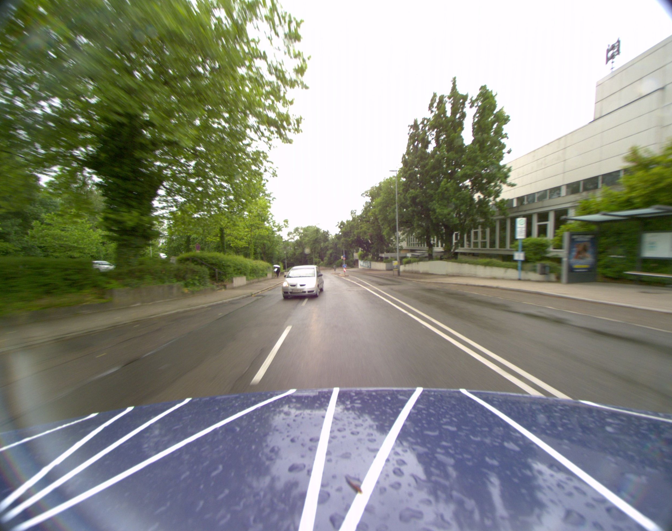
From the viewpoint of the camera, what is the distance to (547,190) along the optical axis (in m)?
24.2

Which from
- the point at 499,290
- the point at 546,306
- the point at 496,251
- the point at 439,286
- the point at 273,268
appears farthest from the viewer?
the point at 273,268

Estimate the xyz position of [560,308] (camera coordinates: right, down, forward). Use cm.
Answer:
(710, 138, 779)

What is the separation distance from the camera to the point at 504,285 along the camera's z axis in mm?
12914

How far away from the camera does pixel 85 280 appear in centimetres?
837

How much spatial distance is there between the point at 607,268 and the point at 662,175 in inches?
233

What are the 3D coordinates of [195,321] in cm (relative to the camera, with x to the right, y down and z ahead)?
(-449, 179, 792)

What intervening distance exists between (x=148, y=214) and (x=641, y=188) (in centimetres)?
1935

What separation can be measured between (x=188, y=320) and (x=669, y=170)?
17.8 metres

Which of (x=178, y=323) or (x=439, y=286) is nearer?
(x=178, y=323)

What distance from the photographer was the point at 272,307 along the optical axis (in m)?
10.1

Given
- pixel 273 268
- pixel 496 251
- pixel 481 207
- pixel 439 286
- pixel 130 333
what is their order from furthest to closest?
pixel 273 268
pixel 496 251
pixel 481 207
pixel 439 286
pixel 130 333

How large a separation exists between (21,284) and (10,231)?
5233 centimetres

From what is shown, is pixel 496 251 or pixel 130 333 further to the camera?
pixel 496 251

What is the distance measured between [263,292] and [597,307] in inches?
602

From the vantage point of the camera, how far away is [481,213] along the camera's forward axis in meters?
20.5

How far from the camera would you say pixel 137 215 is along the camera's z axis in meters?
9.50

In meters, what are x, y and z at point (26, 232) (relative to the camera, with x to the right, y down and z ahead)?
(-52.25, -5.61, 41.84)

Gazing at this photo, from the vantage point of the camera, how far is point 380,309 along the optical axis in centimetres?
863

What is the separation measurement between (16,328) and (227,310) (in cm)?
513

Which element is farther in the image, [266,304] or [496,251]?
[496,251]

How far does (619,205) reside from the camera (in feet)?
33.5

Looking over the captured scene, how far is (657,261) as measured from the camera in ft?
29.6
